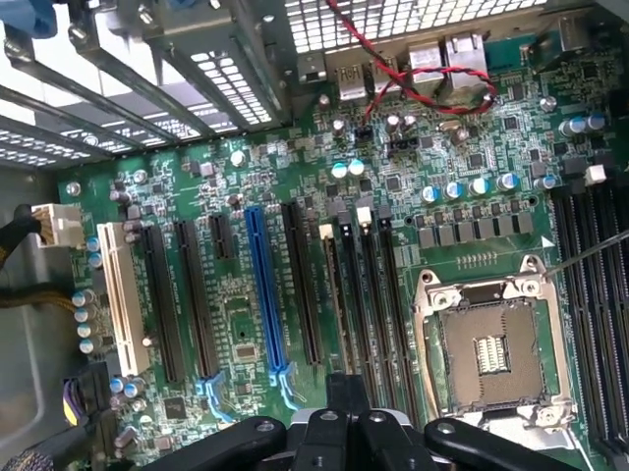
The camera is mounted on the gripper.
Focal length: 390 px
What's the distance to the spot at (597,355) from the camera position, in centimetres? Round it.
about 21 cm
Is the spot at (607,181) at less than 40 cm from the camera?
yes
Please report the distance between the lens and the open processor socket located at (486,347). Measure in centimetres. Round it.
about 21 cm
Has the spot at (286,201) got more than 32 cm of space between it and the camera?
no
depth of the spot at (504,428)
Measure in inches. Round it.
about 8 in
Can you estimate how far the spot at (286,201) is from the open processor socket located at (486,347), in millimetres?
about 136 mm
